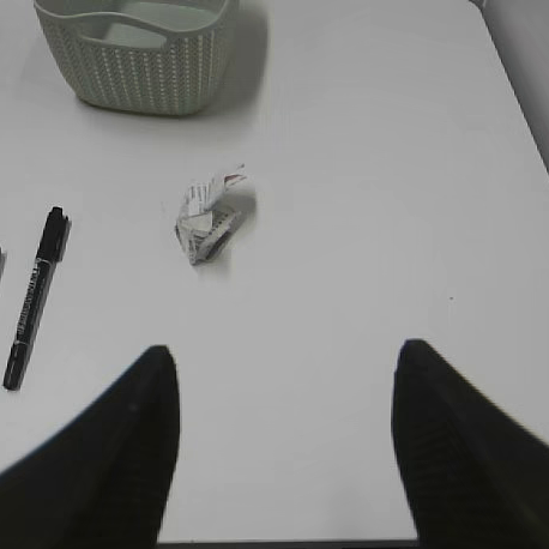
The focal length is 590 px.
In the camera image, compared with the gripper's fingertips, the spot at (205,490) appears lower.
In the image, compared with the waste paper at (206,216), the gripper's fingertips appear lower.
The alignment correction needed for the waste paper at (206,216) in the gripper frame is 5 centimetres left and 7 centimetres down.
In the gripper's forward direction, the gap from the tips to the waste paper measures 30 centimetres.
